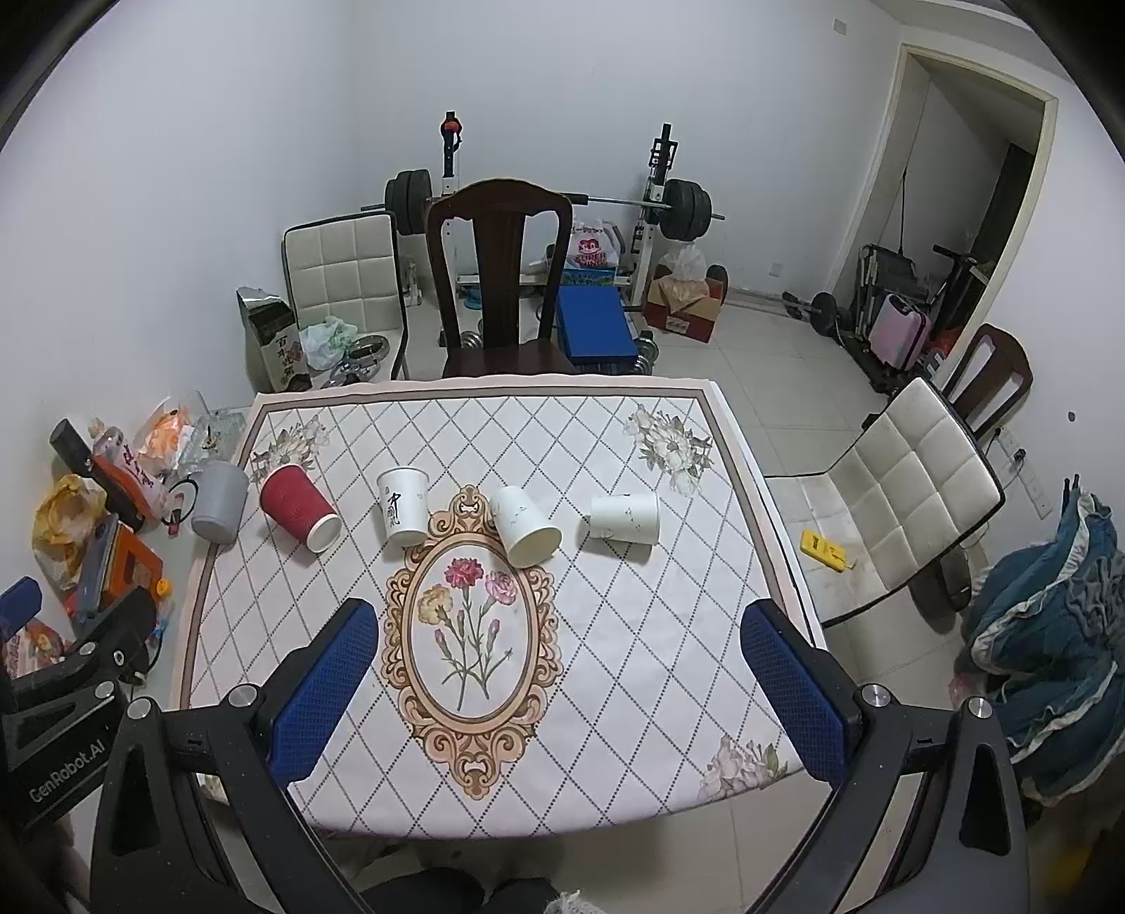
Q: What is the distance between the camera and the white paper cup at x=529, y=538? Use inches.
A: ~19.9in
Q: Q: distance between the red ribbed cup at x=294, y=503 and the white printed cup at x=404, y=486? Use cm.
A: ~15.6cm
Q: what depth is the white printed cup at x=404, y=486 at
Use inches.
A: ~21.0in
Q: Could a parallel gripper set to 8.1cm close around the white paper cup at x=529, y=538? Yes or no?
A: yes
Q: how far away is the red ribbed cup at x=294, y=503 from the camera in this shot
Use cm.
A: ~49.6cm
